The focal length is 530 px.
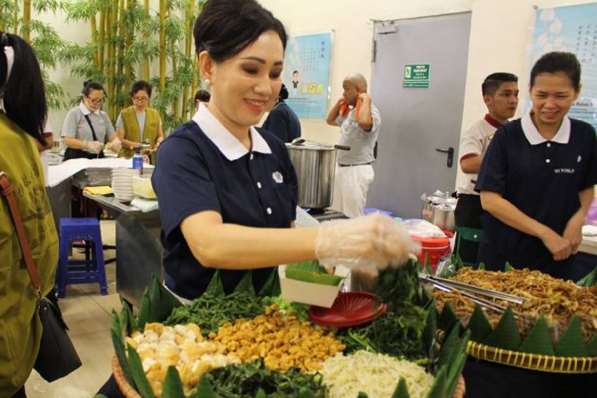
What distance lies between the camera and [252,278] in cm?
141

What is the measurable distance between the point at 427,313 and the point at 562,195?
1.37m

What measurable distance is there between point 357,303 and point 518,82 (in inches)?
136

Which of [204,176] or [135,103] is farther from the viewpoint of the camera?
[135,103]

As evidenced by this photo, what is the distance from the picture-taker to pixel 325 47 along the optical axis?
19.5 feet

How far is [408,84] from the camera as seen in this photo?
17.0 feet

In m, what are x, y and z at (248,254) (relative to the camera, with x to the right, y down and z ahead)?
(-0.10, 0.11, 1.05)

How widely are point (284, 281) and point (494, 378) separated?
0.59 meters

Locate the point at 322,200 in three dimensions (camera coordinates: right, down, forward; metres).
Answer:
(0.13, 0.01, 2.84)

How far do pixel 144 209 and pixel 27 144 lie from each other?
4.62ft

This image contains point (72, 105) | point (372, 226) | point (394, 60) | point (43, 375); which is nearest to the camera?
point (372, 226)

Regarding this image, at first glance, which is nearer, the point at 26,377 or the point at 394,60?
the point at 26,377

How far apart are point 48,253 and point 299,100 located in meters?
4.89

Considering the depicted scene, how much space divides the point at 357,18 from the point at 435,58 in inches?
43.8

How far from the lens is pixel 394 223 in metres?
1.04

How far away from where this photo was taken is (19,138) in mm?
1679

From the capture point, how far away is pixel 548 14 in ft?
12.7

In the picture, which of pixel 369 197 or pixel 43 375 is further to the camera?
pixel 369 197

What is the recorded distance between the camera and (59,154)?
5188mm

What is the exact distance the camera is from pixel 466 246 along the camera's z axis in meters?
3.00

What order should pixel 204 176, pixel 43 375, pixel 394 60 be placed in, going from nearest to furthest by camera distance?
pixel 204 176 → pixel 43 375 → pixel 394 60

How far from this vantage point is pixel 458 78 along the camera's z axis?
4754 millimetres

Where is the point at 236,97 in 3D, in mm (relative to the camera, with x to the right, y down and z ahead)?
(-149, -245, 1286)
